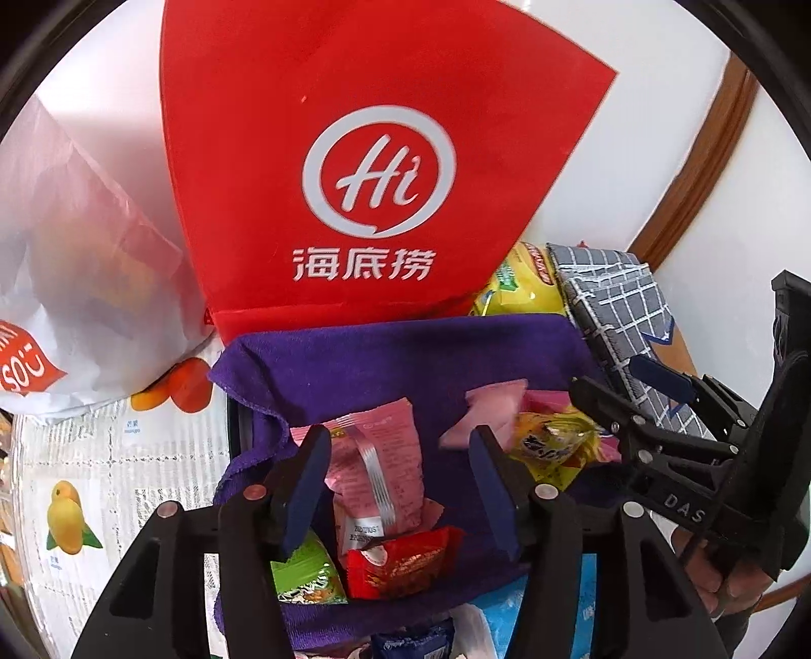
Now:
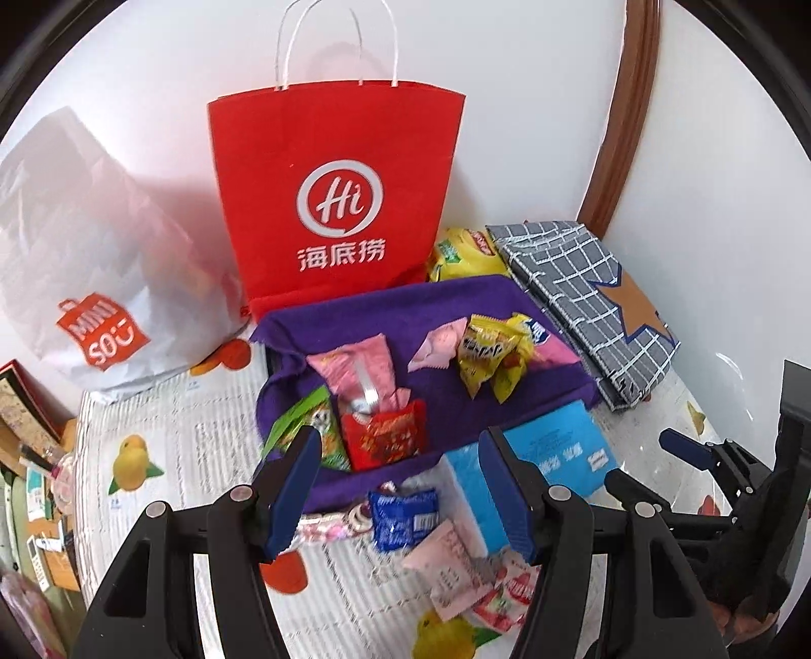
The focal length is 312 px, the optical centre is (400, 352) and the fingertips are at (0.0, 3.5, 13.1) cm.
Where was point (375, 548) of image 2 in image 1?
out of view
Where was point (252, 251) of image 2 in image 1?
[217, 237]
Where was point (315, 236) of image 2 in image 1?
[326, 230]
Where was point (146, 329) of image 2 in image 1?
[57, 360]
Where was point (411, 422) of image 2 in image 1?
[440, 557]
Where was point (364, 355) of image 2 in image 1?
[380, 443]
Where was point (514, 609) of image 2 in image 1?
out of view
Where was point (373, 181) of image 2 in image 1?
[443, 156]
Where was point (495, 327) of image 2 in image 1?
[568, 420]
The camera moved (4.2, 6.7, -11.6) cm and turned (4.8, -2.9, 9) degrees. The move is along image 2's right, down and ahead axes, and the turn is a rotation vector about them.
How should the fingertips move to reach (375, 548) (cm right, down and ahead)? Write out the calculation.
Match in image 1: out of view, so can't triangulate
Depth by eye ≈ 22.0 cm
Right of the camera ≈ -2.1 cm
Down from the camera ≈ 16.1 cm
Offset = (right, down, depth) - fingertips = (-2.1, 16.1, 22.0) - (0.0, 3.5, 13.1) = (-2.1, 12.6, 8.9) cm
Is that point where the fingertips would close? no
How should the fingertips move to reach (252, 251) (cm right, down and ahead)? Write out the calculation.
Match in image 1: (217, 237)
Lens distortion: too large to triangulate
Depth by eye ≈ 27.5 cm
Right of the camera ≈ -14.8 cm
Down from the camera ≈ -10.1 cm
Offset = (right, down, depth) - fingertips = (-14.8, -10.1, 27.5) - (0.0, 3.5, 13.1) = (-14.8, -13.6, 14.4) cm
Is that point where the fingertips would close? no
